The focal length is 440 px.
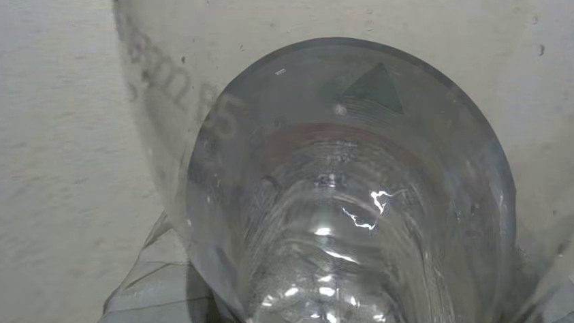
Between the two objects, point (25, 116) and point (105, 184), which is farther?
point (25, 116)

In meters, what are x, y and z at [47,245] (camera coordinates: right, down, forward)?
(-0.130, 0.046, 0.239)

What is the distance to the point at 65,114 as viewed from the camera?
29.3cm

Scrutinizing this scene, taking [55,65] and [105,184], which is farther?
[55,65]

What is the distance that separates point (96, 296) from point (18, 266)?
0.051 m

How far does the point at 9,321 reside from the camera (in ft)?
0.710

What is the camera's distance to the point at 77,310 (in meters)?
0.217

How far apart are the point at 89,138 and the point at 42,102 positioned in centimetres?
5.4

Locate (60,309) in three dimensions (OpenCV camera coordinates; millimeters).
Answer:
(-112, 74, 218)

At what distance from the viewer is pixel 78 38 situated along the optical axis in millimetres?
338

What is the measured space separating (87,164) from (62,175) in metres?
0.015

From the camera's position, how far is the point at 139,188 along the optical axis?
0.836 feet

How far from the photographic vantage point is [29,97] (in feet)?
1.003

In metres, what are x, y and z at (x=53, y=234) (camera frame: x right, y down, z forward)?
(-0.129, 0.041, 0.243)

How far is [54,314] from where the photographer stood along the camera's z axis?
0.712ft

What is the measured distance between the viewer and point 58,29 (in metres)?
0.346

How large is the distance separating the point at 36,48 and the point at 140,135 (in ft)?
0.443

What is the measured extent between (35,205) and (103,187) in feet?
0.131

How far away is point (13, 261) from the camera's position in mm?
235

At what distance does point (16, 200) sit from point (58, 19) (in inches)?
6.66
